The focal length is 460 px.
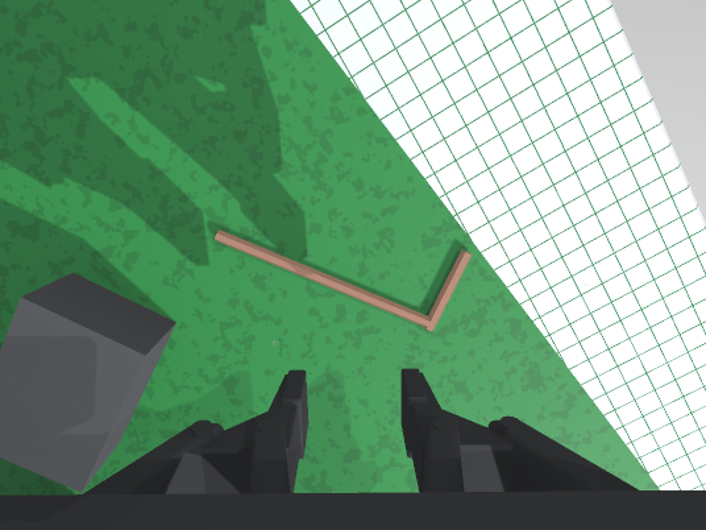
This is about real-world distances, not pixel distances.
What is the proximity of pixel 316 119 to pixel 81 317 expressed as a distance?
96mm

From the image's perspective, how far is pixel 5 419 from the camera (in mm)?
143

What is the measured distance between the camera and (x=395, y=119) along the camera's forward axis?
0.496 ft

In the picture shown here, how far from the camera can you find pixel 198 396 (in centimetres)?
17.3

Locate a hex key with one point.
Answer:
(352, 289)

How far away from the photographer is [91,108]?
147mm

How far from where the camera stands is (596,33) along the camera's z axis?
0.147m

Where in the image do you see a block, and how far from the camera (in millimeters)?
(69,379), 140 millimeters

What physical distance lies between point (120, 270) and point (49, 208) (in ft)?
0.101

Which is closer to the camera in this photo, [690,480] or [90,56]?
[90,56]

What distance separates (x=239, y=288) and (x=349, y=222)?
0.046 meters

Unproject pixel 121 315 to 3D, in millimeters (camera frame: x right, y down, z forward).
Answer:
(-77, 17, 151)

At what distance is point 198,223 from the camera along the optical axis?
157 millimetres

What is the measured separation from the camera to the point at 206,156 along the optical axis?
0.152m

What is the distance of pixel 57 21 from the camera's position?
140 mm

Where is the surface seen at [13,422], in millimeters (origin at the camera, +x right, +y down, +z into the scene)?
(-107, 50, 143)

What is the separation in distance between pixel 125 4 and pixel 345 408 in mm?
154

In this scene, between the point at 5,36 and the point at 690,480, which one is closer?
the point at 5,36
